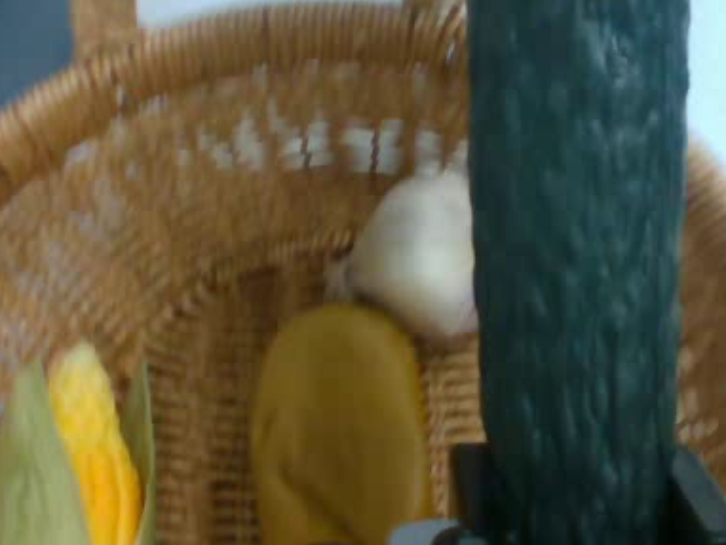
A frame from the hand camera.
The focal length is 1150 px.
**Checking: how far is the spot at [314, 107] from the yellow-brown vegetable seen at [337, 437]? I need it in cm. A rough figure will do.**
My estimate is 11 centimeters.

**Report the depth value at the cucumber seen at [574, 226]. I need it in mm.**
I'd estimate 146 millimeters.

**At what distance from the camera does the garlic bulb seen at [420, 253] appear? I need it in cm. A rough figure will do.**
Roughly 31 centimeters from the viewpoint.

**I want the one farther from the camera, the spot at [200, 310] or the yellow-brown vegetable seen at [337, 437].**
My answer is the spot at [200, 310].

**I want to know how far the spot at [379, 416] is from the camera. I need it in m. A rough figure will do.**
0.29 meters from the camera.

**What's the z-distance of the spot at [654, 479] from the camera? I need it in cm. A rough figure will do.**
Depth: 16 centimeters.

